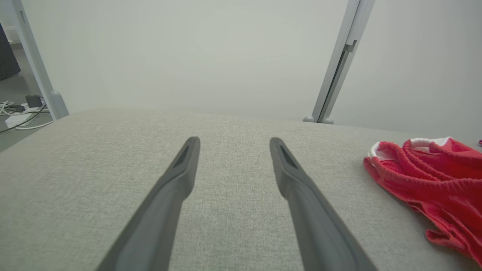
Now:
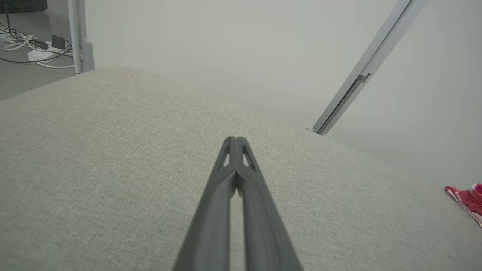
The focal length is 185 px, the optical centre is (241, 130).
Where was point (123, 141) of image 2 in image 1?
[66, 212]
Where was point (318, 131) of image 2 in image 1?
[319, 116]
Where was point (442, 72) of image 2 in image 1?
[434, 15]
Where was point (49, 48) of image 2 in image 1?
[26, 109]
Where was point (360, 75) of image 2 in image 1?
[345, 45]
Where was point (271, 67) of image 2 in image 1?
[248, 63]
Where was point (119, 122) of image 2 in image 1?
[64, 185]
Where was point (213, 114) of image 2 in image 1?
[186, 138]
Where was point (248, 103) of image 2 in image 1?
[236, 108]
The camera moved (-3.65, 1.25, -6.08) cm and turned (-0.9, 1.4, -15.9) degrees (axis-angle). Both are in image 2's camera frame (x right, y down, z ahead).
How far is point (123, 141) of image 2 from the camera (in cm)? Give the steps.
Same point in image 1: (66, 212)
Lens distortion: too large to triangulate
Estimated depth ~ 21.9 cm
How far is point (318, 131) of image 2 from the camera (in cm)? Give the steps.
Same point in image 1: (319, 116)
Lens distortion: small
Corrected for the turn = (319, 116) rotated by (0.9, -1.4, 15.9) degrees = (315, 134)
Shift in x = 315 - 318 = -3 px, too small to triangulate
Estimated depth ~ 73.3 cm
